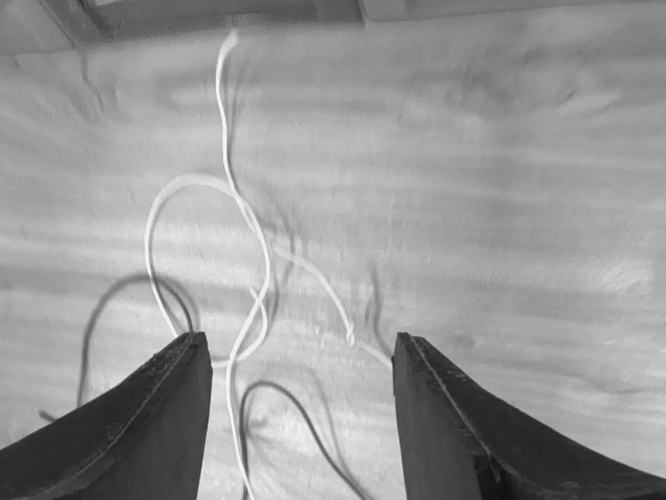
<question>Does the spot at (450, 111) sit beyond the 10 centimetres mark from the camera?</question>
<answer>yes</answer>
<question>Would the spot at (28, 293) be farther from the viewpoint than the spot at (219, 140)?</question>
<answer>yes</answer>
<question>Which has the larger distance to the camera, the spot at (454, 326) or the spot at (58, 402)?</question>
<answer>the spot at (58, 402)</answer>
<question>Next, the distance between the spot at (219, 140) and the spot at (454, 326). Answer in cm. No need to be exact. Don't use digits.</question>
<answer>thirteen centimetres</answer>
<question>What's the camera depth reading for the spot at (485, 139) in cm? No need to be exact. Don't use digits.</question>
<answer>twenty-seven centimetres</answer>
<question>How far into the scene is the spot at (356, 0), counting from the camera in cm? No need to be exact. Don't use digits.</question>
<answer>twenty-three centimetres</answer>
